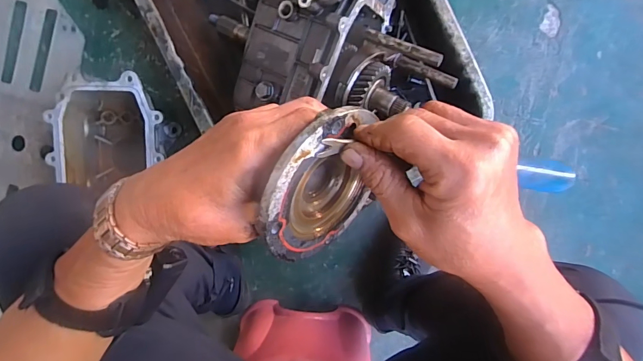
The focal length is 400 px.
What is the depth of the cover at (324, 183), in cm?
26.7
